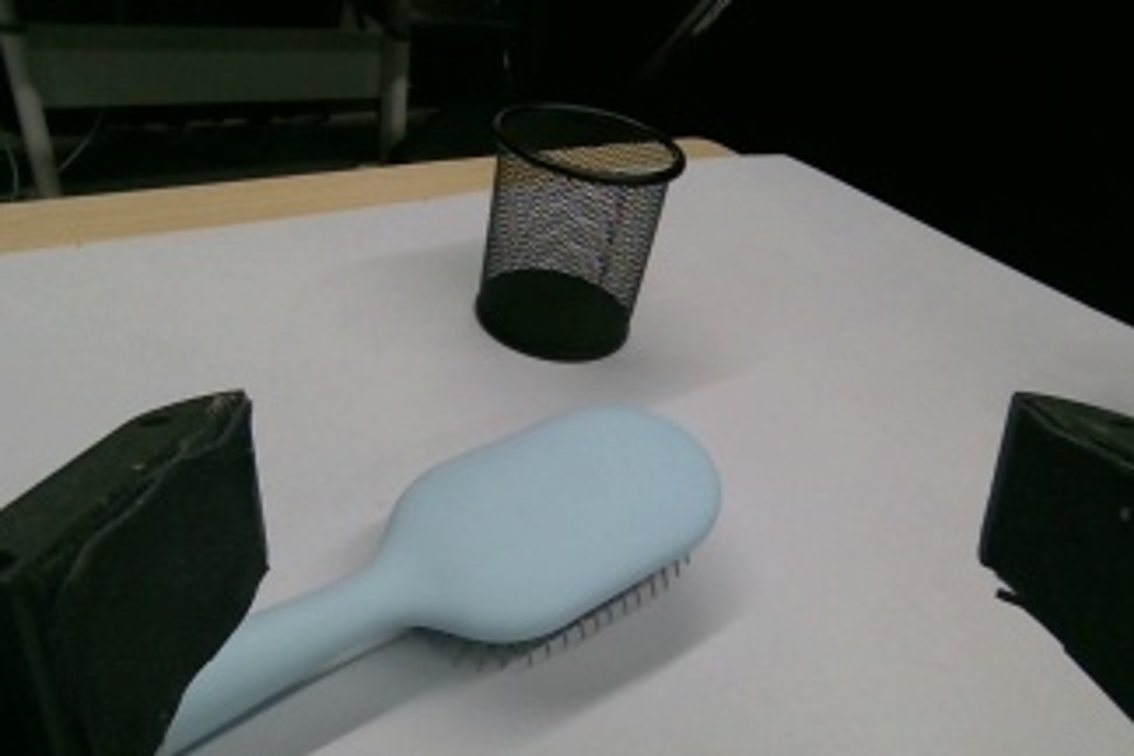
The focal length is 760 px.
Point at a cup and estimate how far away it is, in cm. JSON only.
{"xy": [596, 218], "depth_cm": 33.3}
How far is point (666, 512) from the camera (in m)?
0.25
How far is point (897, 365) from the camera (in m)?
0.44
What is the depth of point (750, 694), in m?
0.25
